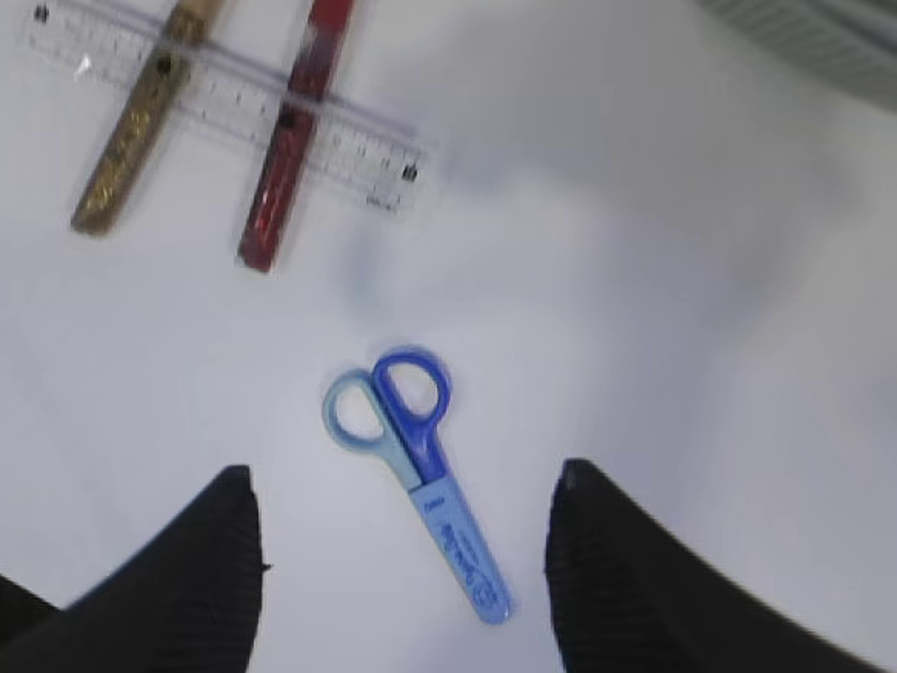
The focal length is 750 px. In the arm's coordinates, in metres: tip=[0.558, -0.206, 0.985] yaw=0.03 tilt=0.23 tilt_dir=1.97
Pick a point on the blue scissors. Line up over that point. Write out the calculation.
Blue scissors: at (410, 447)
Spot straight below the gripper: (431, 292)
Offset right in the picture ~ -0.008 m
Offset up in the picture ~ -0.062 m
Picture right, in the arm's axes = (cos(yaw), sin(yaw)) = (cos(0.03), sin(0.03)) = (1.000, 0.030)
Picture up, in the arm's axes = (-sin(yaw), cos(yaw)) = (-0.030, 1.000)
Move = offset right * picture right + offset up * picture up = -0.008 * (1.000, 0.030) + (-0.062) * (-0.030, 1.000) = (-0.006, -0.062) m
Goal = tip + move = (0.558, -0.206) + (-0.006, -0.062) = (0.552, -0.268) m
Distance to move = sqrt((-0.006)**2 + (-0.062)**2) = 0.062 m
Lined up already (within 0.02 m)? 0.062 >= 0.02, so no
